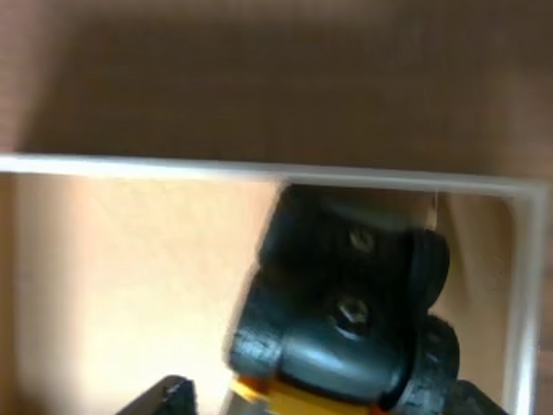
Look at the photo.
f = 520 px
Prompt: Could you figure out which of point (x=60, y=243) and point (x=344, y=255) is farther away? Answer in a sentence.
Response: Point (x=60, y=243) is the farther one.

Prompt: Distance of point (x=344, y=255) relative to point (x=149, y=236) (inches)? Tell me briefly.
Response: Close to 3.9 inches.

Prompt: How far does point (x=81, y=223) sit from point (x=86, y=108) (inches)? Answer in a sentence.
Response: The distance is about 1.9 inches.

